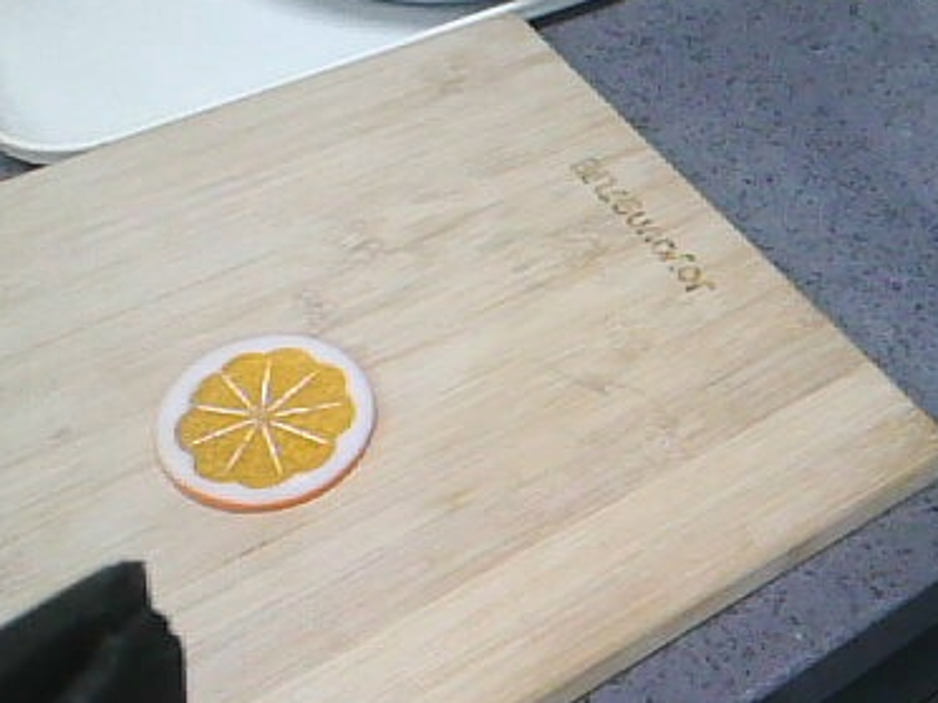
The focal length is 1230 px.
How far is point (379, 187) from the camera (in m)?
0.401
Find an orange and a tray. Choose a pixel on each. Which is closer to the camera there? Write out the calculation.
Orange: at (263, 424), depth ≈ 33.4 cm
Tray: at (139, 21), depth ≈ 46.9 cm
Compare the depths: 33.4 < 46.9
Closer to the camera: orange
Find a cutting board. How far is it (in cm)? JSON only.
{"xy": [629, 424], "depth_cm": 34.5}
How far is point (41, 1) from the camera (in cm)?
47.5
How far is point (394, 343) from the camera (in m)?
0.360
